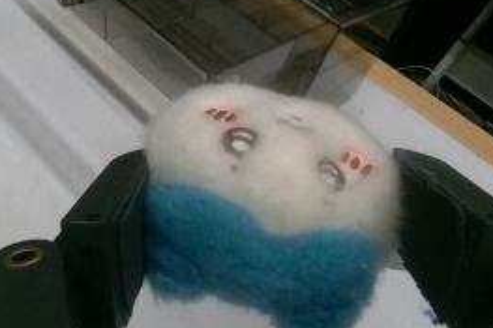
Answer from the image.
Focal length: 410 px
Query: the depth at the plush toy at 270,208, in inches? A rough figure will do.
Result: 3 in
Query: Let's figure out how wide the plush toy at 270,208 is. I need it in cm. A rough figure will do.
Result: 5 cm
